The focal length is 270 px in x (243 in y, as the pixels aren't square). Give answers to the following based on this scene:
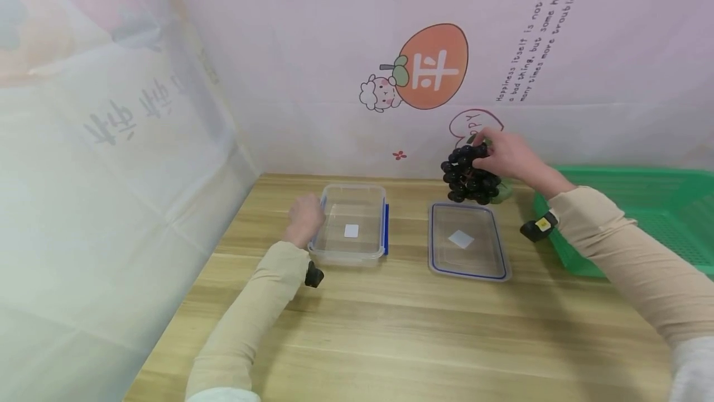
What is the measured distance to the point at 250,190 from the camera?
72.7 centimetres

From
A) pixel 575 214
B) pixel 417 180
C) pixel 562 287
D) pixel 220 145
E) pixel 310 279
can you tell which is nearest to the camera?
pixel 575 214

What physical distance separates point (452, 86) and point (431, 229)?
0.32 metres

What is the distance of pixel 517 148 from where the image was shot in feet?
1.24

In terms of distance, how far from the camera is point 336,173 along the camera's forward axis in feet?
2.48

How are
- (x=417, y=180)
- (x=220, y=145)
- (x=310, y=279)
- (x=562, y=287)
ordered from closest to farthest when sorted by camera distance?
1. (x=310, y=279)
2. (x=562, y=287)
3. (x=220, y=145)
4. (x=417, y=180)

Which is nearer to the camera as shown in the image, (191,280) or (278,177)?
(191,280)

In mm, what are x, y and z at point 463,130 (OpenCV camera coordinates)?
(247, -169, 577)

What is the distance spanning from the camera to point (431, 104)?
1.762 feet

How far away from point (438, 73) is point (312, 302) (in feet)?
1.69

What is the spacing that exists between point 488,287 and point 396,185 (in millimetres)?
359

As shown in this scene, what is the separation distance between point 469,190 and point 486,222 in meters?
0.18

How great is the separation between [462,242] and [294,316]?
37.0cm

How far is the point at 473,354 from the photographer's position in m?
0.41

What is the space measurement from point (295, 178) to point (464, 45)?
52.9 cm

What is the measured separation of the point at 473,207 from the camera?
620mm

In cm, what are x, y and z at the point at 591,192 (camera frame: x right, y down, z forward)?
(28.1, -1.0, 31.0)

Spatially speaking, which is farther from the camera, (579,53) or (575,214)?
(579,53)

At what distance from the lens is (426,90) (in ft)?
1.68

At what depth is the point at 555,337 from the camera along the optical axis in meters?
0.42

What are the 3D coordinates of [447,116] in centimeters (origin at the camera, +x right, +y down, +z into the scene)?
(20.3, -19.5, 55.5)

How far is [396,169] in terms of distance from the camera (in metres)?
0.71

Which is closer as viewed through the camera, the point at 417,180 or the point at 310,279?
the point at 310,279
